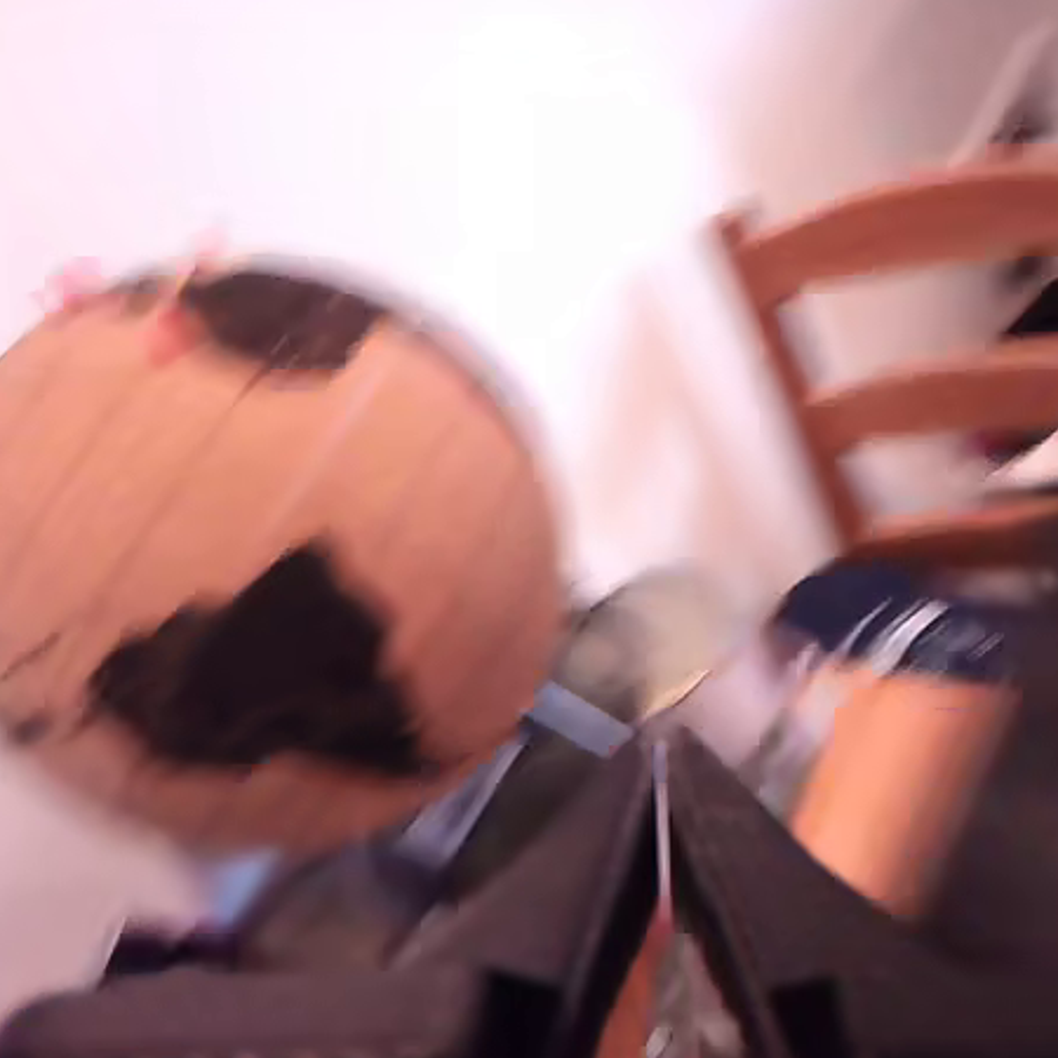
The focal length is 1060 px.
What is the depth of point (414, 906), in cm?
52.9
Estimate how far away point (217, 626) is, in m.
0.349
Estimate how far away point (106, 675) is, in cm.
34.8
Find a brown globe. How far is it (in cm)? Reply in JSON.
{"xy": [245, 560], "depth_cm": 34.9}
